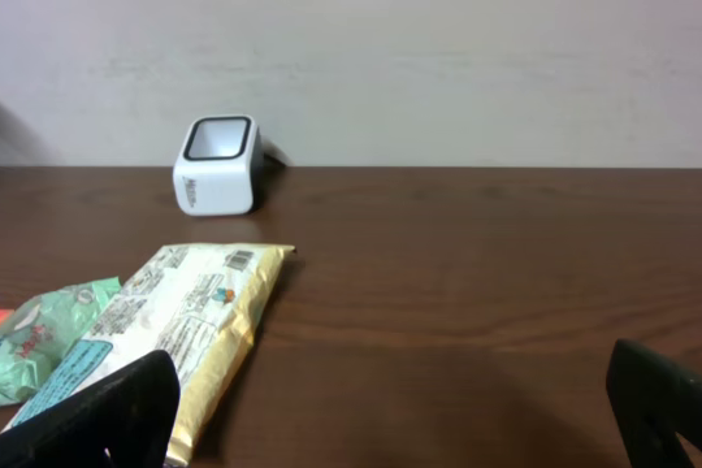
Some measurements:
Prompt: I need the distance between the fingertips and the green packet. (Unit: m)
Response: 0.301

